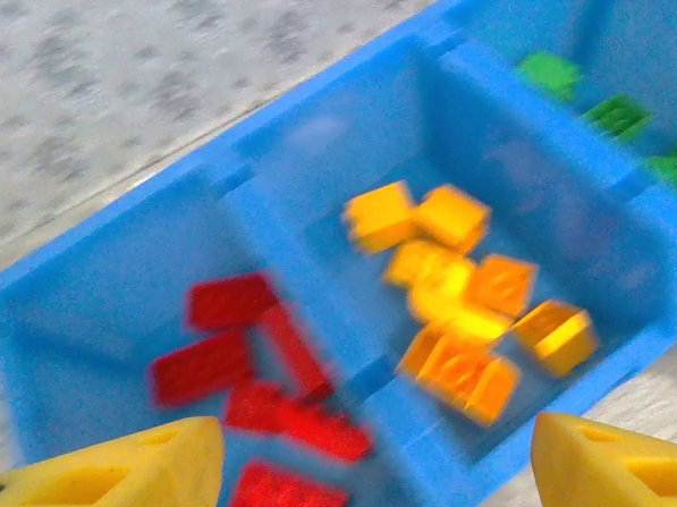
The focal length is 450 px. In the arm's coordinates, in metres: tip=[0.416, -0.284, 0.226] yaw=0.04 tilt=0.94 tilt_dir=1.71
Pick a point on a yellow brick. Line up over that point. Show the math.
Yellow brick: at (379, 216)
Spot straight below the gripper: (405, 471)
Offset right in the picture ≈ -0.018 m
Offset up in the picture ≈ 0.169 m
Picture right, in the arm's axes = (cos(yaw), sin(yaw)) = (cos(0.04), sin(0.04)) = (0.999, 0.040)
Picture up, in the arm's axes = (-sin(yaw), cos(yaw)) = (-0.040, 0.999)
Move = offset right × picture right + offset up × picture up = -0.018 × (0.999, 0.040) + 0.169 × (-0.040, 0.999) = (-0.025, 0.168) m
Goal = tip + move = (0.416, -0.284) + (-0.025, 0.168) = (0.391, -0.116) m
Distance to move = √((-0.025)² + 0.168²) = 0.170 m
Lined up to begin with (within 0.02 m)? 0.170 ≥ 0.02, so no
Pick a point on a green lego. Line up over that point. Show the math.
Green lego: at (548, 70)
Spot straight below the gripper: (405, 471)
Offset right in the picture ≈ 0.116 m
Offset up in the picture ≈ 0.288 m
Picture right, in the arm's axes = (cos(yaw), sin(yaw)) = (cos(0.04), sin(0.04)) = (0.999, 0.040)
Picture up, in the arm's axes = (-sin(yaw), cos(yaw)) = (-0.040, 0.999)
Move = offset right × picture right + offset up × picture up = 0.116 × (0.999, 0.040) + 0.288 × (-0.040, 0.999) = (0.104, 0.292) m
Goal = tip + move = (0.416, -0.284) + (0.104, 0.292) = (0.520, 0.008) m
Distance to move = √(0.104² + 0.292²) = 0.310 m
Lined up to begin with (within 0.02 m)? 0.310 ≥ 0.02, so no
